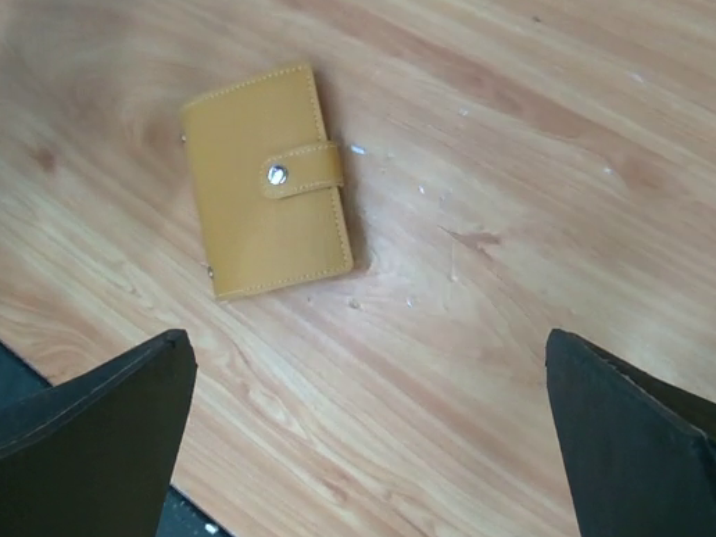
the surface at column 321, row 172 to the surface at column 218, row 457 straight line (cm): 16.4
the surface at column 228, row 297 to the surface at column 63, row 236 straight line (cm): 12.4
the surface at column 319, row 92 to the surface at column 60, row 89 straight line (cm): 16.8
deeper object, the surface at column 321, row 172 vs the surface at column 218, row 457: surface at column 218, row 457
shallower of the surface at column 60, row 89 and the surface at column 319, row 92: surface at column 319, row 92
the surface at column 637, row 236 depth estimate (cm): 25.2
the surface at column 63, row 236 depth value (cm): 35.6
